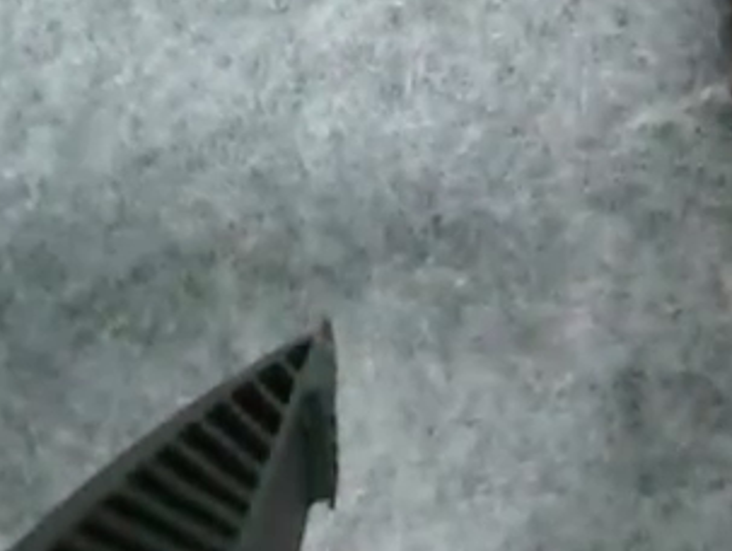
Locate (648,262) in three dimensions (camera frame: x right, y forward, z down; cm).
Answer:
(4.8, 18.5, -0.2)

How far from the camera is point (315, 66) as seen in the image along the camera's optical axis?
0.589 feet

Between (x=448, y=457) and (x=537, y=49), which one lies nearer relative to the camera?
(x=448, y=457)

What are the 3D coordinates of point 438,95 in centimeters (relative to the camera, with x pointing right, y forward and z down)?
(1.2, 18.4, -3.1)

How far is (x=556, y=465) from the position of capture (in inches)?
6.84

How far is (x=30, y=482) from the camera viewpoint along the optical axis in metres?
0.155

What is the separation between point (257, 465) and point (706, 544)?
0.316 ft

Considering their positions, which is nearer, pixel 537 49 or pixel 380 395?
pixel 380 395

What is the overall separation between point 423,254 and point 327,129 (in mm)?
26

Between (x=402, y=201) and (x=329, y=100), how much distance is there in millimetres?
21

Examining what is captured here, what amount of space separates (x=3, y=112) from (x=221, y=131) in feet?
0.107

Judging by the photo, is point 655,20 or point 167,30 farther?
point 655,20

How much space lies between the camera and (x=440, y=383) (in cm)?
17.2

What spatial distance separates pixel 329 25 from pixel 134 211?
1.82 inches

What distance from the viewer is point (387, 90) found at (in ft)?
0.596

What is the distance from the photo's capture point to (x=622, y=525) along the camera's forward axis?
0.174m

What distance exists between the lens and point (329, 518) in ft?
0.538

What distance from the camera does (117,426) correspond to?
0.524 ft

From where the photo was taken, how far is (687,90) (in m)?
0.195

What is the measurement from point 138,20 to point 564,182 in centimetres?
7.6

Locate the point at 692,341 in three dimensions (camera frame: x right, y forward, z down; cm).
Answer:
(5.5, 18.4, 1.1)
